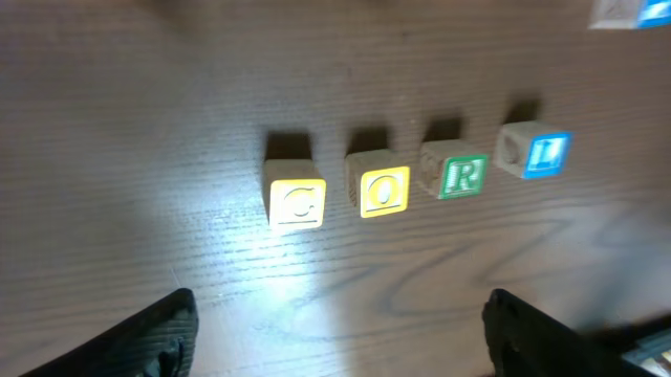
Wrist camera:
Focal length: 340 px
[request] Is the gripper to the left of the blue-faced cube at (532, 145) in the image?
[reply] Yep
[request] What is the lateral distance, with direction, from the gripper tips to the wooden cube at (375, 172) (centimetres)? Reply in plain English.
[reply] In the left-right direction, the wooden cube at (375, 172) is displaced from the claw by 2.2 centimetres right.
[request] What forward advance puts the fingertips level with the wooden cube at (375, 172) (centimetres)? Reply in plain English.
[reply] For the fingertips to be even with the wooden cube at (375, 172), the arm must advance 10.5 centimetres.
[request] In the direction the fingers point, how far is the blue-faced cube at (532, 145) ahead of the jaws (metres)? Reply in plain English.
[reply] The forward offset of the blue-faced cube at (532, 145) from the gripper's fingertips along the tool axis is 0.139 metres.
